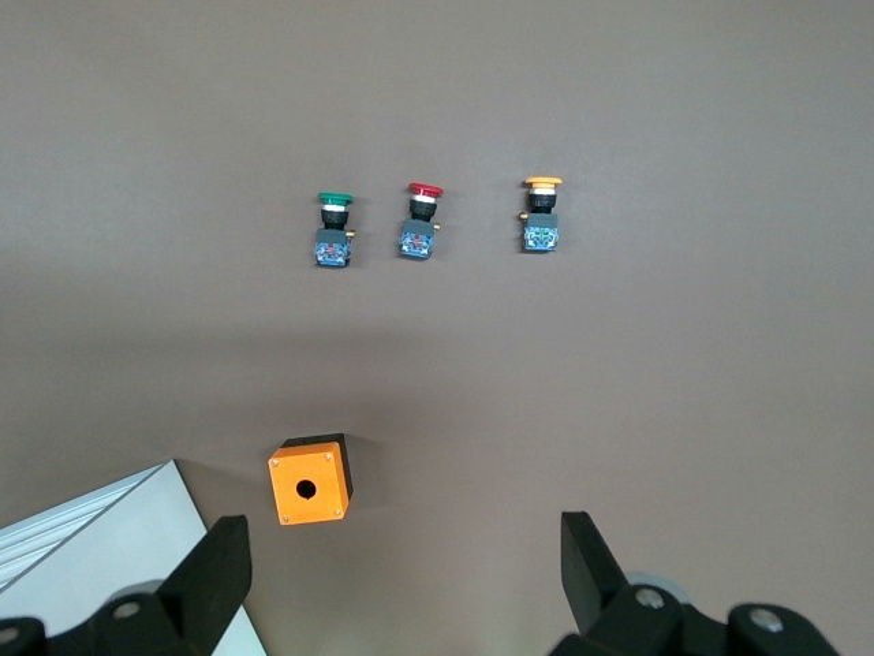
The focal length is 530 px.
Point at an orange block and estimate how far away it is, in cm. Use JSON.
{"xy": [310, 479], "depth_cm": 57.4}
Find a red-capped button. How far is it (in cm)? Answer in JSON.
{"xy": [424, 190], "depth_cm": 56.5}
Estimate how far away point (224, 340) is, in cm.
61.7
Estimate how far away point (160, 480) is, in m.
0.60
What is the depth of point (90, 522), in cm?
47.6
